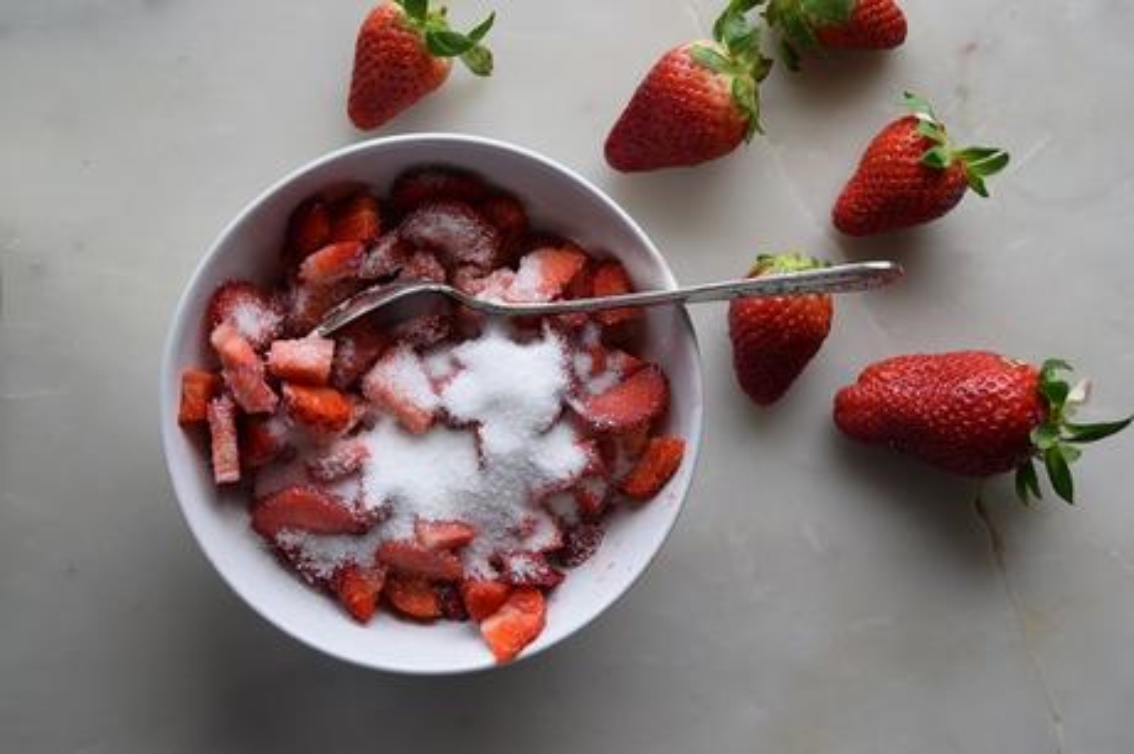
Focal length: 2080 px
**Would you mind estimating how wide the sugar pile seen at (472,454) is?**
6.5 cm

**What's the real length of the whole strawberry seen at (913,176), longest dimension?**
5.3 cm

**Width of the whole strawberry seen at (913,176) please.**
3.1 cm

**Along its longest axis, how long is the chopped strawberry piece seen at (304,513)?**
3.2 cm

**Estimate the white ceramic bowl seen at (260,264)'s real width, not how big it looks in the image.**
15.0 cm

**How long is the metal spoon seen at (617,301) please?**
16.1 cm

